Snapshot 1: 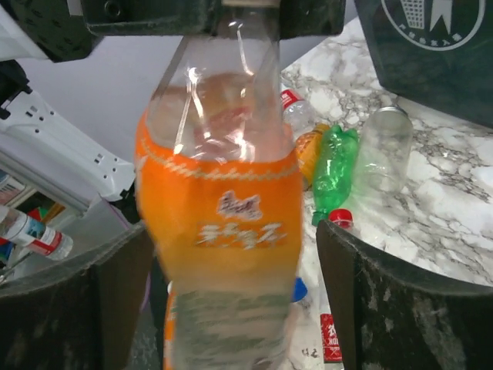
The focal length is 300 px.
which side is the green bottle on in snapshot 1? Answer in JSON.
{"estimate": "right"}
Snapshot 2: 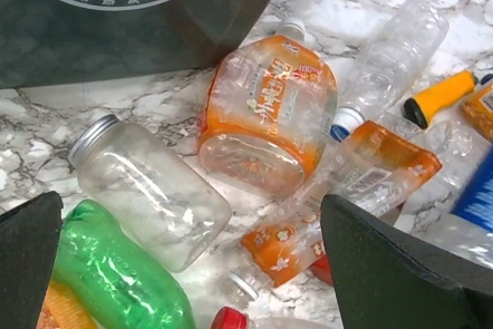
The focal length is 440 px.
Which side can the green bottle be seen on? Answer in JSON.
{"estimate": "left"}
